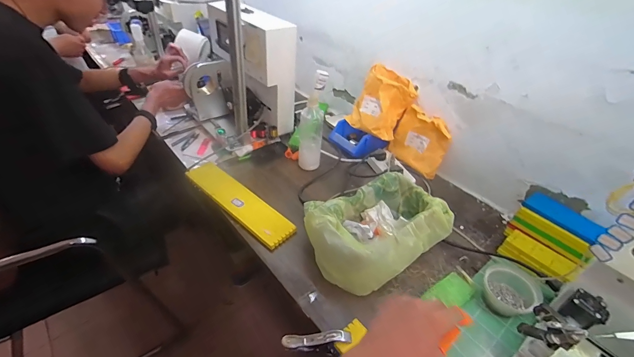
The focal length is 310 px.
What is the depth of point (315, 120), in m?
0.826
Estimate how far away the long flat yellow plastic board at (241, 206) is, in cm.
77.8
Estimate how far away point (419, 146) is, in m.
0.897
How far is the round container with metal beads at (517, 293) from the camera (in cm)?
60.9
